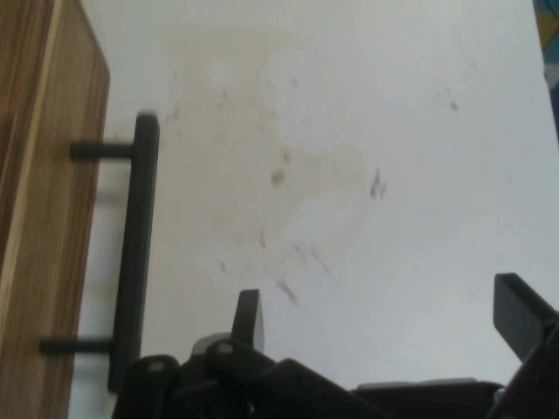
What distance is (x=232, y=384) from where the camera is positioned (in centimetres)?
11.8

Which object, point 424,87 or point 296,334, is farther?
point 424,87

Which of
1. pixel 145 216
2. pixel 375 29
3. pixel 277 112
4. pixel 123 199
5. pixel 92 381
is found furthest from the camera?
pixel 375 29

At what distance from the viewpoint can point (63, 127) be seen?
0.339 meters

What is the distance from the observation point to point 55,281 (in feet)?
1.070

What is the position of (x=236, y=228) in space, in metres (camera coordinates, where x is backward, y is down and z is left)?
(-0.409, 0.015, 0.034)

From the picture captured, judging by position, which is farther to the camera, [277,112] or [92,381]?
[277,112]

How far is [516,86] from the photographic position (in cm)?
47.2

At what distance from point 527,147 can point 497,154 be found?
2.8 cm

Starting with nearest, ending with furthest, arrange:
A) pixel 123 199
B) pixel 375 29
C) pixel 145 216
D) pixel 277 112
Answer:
pixel 145 216 < pixel 123 199 < pixel 277 112 < pixel 375 29

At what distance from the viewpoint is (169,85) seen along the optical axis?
456 mm

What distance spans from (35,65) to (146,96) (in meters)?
0.145

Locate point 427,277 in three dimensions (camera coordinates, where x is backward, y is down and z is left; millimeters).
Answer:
(-402, 52, -112)

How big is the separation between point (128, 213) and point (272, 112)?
0.171 meters

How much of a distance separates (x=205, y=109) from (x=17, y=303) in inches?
9.05

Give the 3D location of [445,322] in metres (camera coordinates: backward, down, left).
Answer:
(-0.389, 0.083, -0.121)

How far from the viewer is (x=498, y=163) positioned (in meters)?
0.442

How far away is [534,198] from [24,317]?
37.7 centimetres

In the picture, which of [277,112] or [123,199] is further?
[277,112]

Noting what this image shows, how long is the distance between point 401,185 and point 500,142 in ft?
0.317

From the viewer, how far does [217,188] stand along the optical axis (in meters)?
0.422

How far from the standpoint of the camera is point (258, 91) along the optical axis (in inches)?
18.02

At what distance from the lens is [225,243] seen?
0.404 metres
